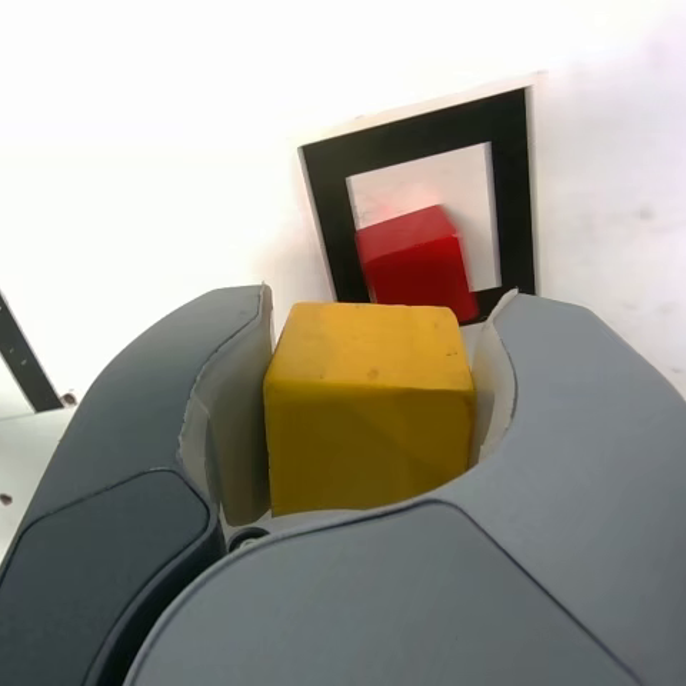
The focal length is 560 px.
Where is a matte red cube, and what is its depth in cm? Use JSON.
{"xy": [412, 260], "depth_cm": 23.2}
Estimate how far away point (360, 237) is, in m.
0.256
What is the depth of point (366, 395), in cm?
10.2
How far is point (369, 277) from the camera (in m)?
0.238
